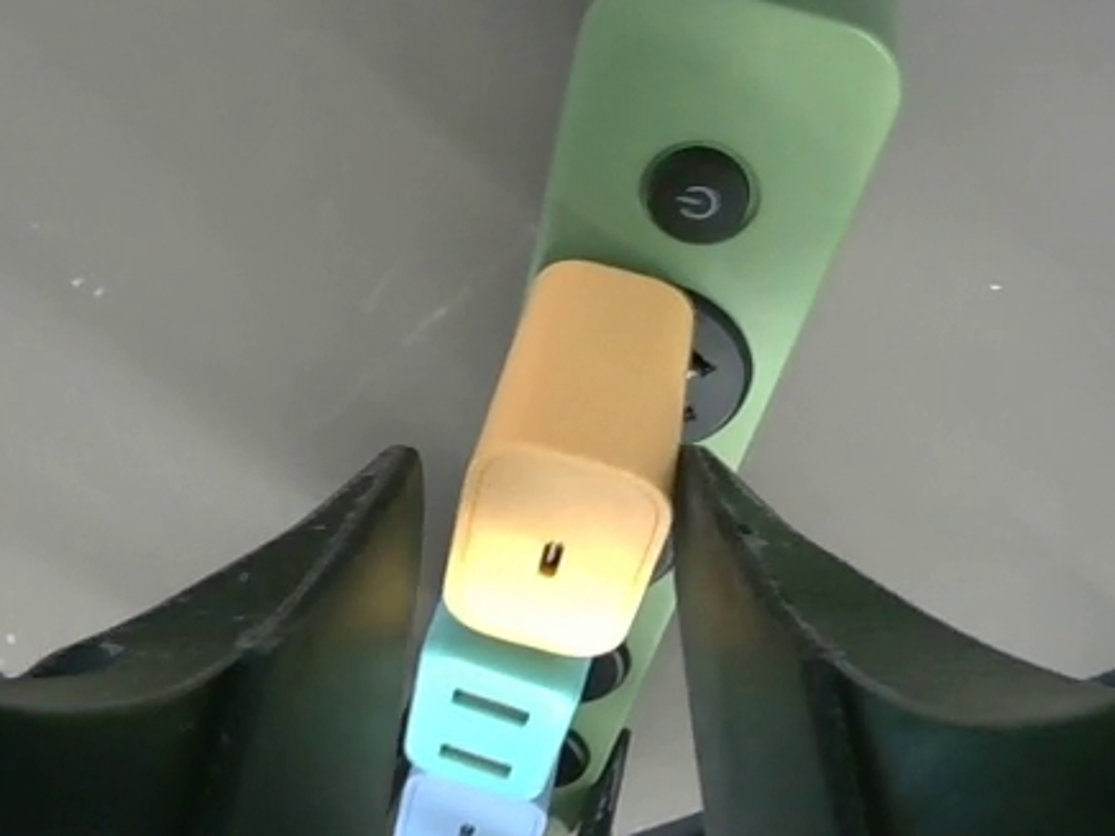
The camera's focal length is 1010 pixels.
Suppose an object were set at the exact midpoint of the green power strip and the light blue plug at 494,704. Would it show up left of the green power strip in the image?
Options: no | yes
yes

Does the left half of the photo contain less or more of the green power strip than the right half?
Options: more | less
less

